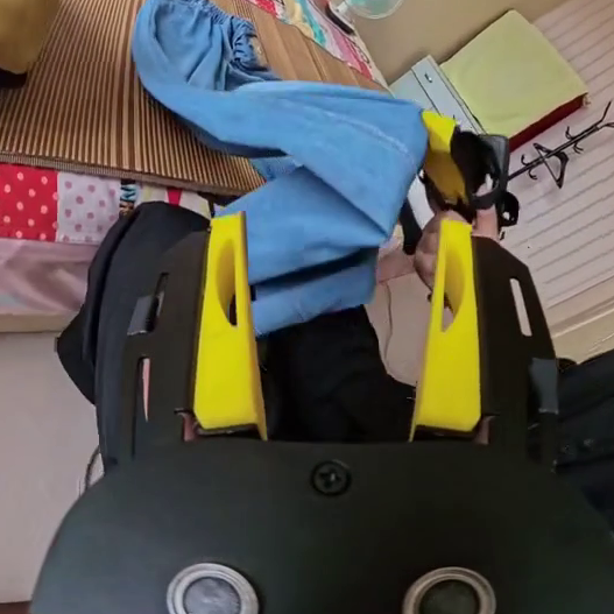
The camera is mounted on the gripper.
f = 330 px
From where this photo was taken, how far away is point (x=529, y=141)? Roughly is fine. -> 2.0 meters
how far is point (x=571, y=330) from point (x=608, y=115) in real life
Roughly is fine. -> 1.9 meters
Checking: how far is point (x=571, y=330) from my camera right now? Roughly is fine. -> 1.5 meters
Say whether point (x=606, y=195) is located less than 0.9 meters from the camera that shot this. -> no
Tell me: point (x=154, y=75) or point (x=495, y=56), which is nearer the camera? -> point (x=154, y=75)
